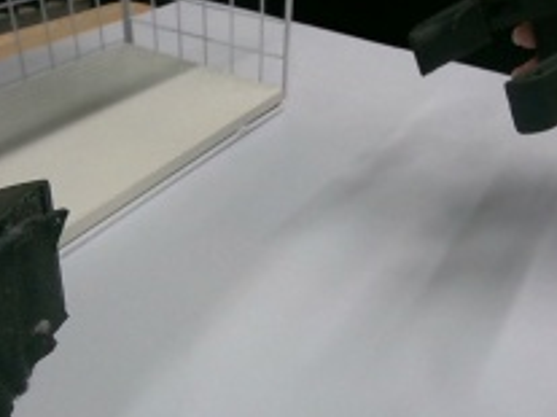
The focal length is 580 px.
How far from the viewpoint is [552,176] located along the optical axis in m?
0.370

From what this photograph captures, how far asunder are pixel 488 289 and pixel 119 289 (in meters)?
0.174

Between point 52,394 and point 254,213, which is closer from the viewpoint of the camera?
point 52,394

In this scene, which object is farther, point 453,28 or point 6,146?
point 6,146

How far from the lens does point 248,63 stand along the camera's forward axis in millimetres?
500

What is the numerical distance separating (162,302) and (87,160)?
11.2cm

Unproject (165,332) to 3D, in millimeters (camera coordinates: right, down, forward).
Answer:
(-48, 52, 250)

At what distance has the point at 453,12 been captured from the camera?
0.897 ft

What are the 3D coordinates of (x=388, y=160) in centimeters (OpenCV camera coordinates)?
(7.1, -3.2, 37.5)

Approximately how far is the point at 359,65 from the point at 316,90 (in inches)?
2.70

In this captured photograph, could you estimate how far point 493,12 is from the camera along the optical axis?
276mm

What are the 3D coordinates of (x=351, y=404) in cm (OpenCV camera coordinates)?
(2.8, 7.5, 22.4)

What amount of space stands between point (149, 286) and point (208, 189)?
85mm

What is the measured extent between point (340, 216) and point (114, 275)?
4.89 inches

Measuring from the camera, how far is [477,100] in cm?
45.5

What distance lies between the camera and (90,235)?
296mm

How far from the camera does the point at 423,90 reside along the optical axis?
0.468 metres

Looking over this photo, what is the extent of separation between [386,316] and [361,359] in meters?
0.029

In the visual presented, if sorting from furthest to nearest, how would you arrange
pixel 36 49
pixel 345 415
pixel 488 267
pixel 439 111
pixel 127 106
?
pixel 36 49 → pixel 439 111 → pixel 127 106 → pixel 488 267 → pixel 345 415

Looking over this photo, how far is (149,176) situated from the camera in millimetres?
324

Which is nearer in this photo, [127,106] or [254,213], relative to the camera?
[254,213]

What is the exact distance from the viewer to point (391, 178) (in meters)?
0.358

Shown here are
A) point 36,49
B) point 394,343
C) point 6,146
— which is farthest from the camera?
point 36,49
